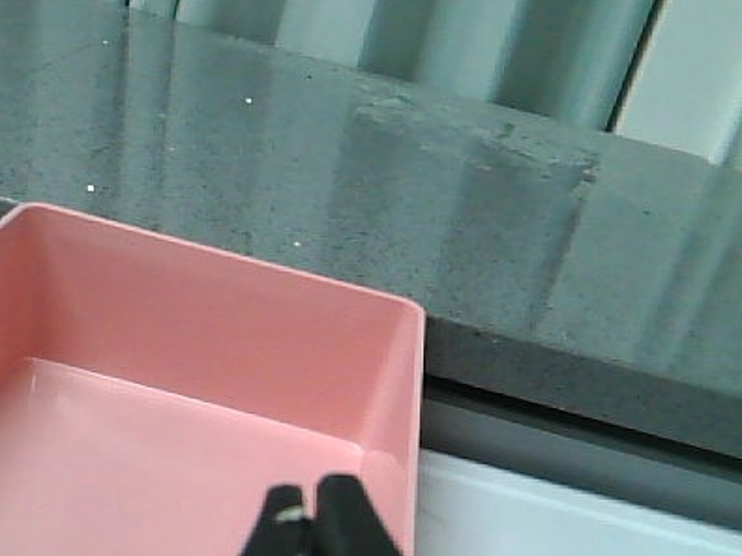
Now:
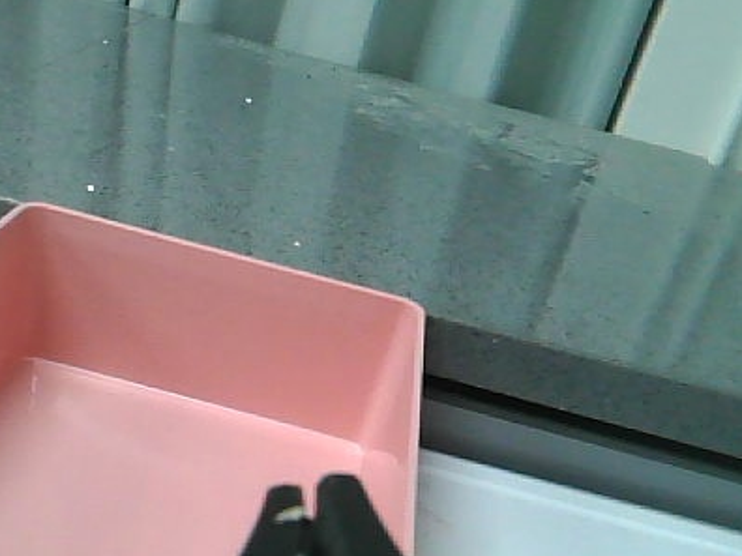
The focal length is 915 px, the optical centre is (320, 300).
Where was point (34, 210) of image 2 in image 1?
[34, 210]
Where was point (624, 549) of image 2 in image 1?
[625, 550]
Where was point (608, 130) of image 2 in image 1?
[608, 130]
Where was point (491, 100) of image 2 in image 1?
[492, 100]
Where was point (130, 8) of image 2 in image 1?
[130, 8]
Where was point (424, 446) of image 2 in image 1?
[424, 446]
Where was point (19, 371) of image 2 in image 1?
[19, 371]
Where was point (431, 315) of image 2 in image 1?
[432, 315]
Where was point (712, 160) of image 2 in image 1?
[713, 160]
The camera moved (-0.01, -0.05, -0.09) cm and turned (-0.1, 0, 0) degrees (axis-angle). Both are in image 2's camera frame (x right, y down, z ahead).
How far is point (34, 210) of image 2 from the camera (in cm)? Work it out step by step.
In image 1: (34, 210)
Lens distortion: small
With the camera's turn undone = (34, 210) rotated by (0.1, 0, 0) degrees = (34, 208)
Shift in y = 208 − 210 = -2 px, too small to triangulate
Depth ≈ 52.2 cm
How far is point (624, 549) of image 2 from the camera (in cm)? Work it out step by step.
In image 1: (625, 550)
Lens distortion: small
With the camera's turn undone = (625, 550) rotated by (0.1, 0, 0) degrees = (625, 548)
Shift in x = 625 − 624 = 1 px, too small to triangulate
Depth ≈ 53.4 cm
